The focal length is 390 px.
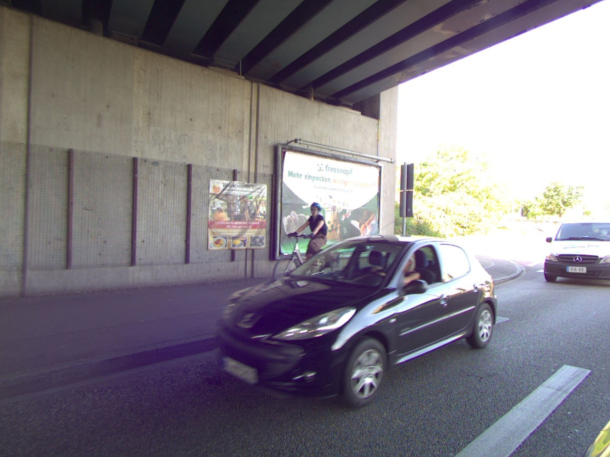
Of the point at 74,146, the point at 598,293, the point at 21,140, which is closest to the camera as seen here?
the point at 21,140

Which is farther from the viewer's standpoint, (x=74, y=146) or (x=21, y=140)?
(x=74, y=146)

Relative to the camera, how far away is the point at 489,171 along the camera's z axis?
65.4 m

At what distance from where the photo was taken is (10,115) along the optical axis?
249 inches

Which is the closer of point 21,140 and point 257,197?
point 21,140

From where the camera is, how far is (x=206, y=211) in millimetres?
8429

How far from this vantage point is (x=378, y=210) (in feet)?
38.3

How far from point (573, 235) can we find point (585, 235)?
4.95 feet

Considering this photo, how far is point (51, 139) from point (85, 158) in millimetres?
559

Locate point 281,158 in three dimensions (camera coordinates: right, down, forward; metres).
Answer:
(-0.57, -1.63, 9.39)

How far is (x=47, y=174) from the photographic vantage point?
21.7 feet

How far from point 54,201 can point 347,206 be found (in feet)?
22.6

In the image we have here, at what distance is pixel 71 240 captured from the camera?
6831 mm

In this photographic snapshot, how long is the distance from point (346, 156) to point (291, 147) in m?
1.85

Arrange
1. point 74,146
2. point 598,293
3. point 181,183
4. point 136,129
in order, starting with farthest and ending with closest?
point 598,293
point 181,183
point 136,129
point 74,146

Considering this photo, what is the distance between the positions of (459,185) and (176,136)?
5904 cm

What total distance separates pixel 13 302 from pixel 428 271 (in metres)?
6.02

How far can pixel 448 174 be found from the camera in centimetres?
5672

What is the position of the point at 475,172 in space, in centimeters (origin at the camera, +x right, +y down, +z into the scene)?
(2390, -759, 5357)

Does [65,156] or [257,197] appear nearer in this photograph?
[65,156]

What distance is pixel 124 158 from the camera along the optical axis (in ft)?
24.2

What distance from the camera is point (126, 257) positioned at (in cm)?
743

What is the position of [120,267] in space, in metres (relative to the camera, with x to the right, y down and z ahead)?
(-3.45, 0.70, 7.38)
